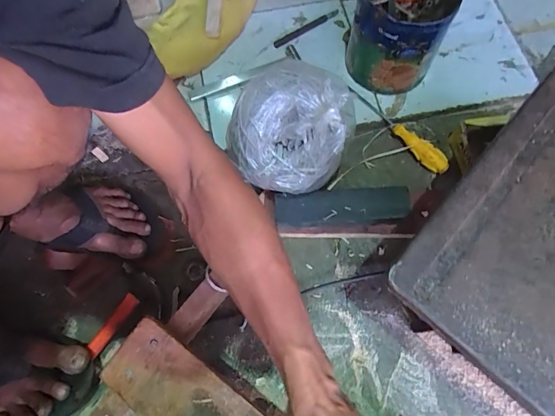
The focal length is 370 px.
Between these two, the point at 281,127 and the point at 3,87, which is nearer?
the point at 3,87

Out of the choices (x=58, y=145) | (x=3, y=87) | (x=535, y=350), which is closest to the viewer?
(x=3, y=87)

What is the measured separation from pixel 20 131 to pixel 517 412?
23.96 inches

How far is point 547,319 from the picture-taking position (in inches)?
11.40

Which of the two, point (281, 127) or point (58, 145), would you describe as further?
point (281, 127)

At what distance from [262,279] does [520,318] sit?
0.212 metres

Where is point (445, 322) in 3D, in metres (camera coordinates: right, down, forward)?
(0.133, 0.091, 0.291)

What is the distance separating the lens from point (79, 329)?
1.700 ft

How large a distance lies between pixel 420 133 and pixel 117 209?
516 mm

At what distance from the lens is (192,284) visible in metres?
0.538

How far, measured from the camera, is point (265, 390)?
49.1cm

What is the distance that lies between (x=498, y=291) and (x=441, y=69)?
512 millimetres

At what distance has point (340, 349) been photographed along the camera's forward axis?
509 mm

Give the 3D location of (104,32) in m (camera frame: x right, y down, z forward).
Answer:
(-0.107, -0.109, 0.227)

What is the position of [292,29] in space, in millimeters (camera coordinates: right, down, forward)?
(27, -332, 681)

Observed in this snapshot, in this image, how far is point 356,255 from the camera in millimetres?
557

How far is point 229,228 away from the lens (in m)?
0.330

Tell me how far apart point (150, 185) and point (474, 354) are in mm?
511

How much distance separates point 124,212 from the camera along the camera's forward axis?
55.1cm

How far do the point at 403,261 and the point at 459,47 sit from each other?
567 millimetres

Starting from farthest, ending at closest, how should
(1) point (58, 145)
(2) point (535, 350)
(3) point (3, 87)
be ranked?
(2) point (535, 350) > (1) point (58, 145) > (3) point (3, 87)

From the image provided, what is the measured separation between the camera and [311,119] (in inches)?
17.21

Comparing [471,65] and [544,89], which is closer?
[544,89]
